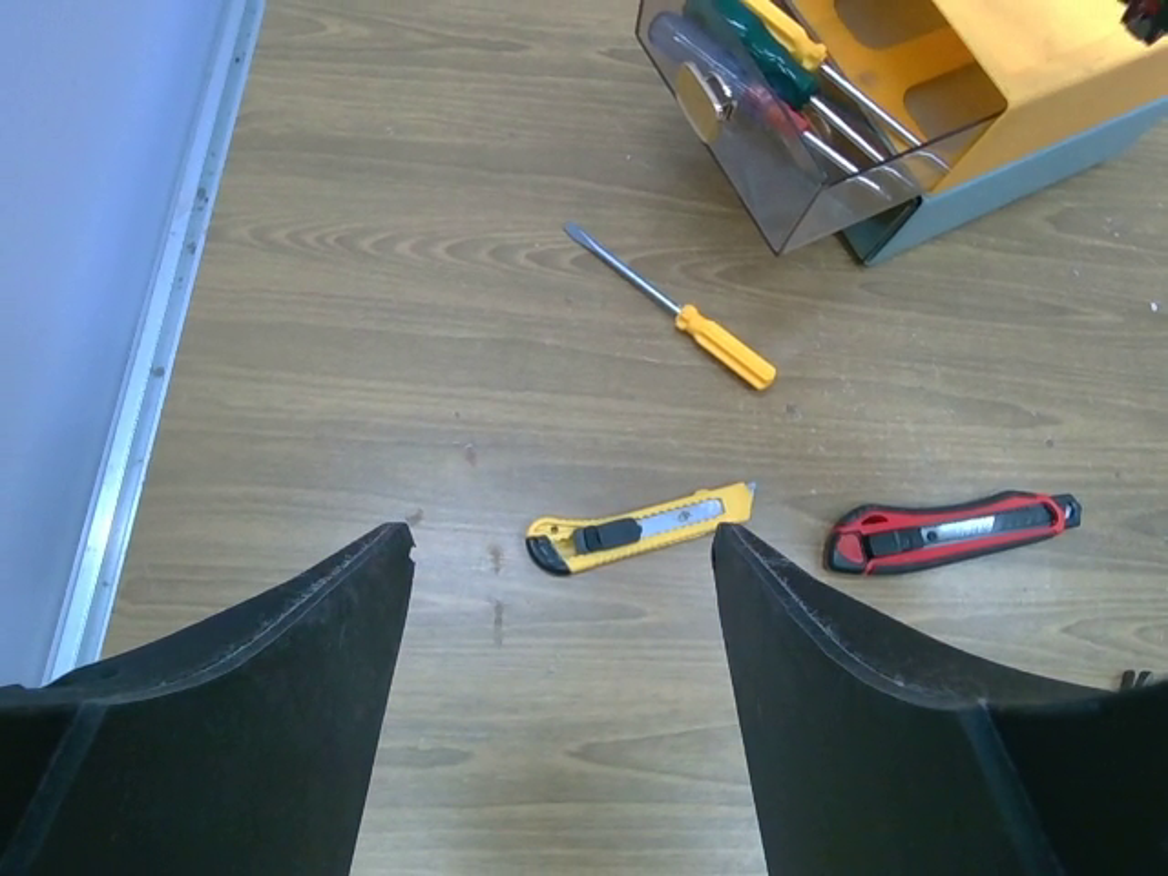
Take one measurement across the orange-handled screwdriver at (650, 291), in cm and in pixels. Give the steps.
Real span ≈ 16.2 cm
Edges: (565, 226), (771, 383)
Span in the image = √((771 - 565)² + (383 - 226)²) = 259 px
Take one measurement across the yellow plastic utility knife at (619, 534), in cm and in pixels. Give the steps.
Real span ≈ 12.4 cm
Edges: (529, 551), (748, 511)
Span in the image = √((748 - 529)² + (551 - 511)²) = 223 px
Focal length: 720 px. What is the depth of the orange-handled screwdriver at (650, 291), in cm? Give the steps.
Depth = focal length · real span / span in the image = 720 · 16.2 / 259 = 45.0 cm
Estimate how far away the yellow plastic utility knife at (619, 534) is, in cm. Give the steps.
Depth = focal length · real span / span in the image = 720 · 12.4 / 223 = 40.0 cm
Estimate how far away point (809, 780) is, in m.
0.085
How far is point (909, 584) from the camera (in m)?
0.409
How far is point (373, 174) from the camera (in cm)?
44.8
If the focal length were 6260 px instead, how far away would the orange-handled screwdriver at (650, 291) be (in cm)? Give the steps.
Depth = focal length · real span / span in the image = 6260 · 16.2 / 259 = 391.6 cm
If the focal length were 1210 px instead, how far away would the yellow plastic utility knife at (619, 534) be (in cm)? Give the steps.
Depth = focal length · real span / span in the image = 1210 · 12.4 / 223 = 67.3 cm
